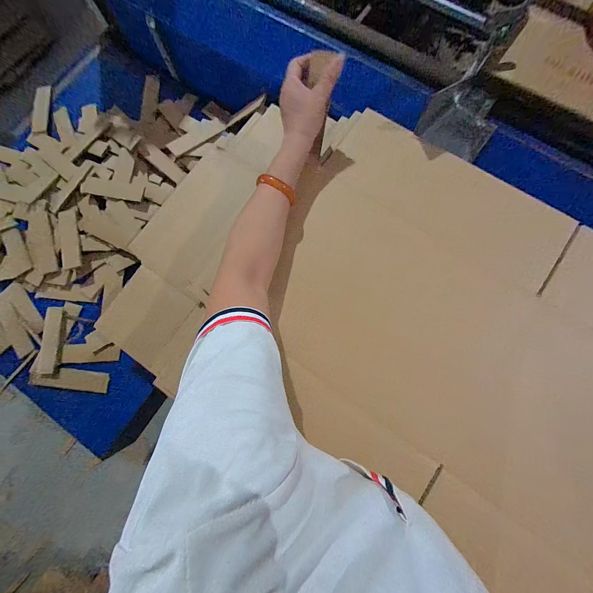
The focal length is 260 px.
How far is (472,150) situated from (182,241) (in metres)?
0.52

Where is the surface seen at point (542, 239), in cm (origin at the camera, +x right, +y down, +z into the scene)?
(36.4, -8.5, 37.8)

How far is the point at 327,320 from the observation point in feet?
1.27

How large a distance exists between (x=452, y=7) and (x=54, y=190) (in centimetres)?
87.6

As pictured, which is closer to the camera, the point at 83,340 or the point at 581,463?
the point at 581,463

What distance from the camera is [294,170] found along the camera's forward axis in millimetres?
360

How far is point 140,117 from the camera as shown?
0.62 meters

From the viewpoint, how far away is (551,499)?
31.7 cm

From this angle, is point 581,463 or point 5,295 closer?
point 581,463

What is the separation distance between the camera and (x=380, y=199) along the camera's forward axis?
16.08 inches

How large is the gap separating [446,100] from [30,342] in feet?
2.97

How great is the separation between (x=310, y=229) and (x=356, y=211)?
80mm

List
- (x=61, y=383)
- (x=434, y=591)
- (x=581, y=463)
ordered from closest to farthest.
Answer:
(x=434, y=591)
(x=581, y=463)
(x=61, y=383)

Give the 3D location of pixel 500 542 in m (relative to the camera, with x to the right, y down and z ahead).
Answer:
(0.246, 0.297, 0.308)

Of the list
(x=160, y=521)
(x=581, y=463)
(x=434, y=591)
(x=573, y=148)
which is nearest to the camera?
(x=160, y=521)

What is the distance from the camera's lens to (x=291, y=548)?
6.04 inches

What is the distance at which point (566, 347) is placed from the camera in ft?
1.17

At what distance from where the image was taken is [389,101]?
1.464 ft

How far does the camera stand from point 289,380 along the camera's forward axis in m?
0.36

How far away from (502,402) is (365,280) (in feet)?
0.81

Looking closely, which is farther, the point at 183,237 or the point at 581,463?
the point at 183,237

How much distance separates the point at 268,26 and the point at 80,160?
48.7 centimetres

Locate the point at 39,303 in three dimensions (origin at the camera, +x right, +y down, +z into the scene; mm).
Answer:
(-554, 16, 551)
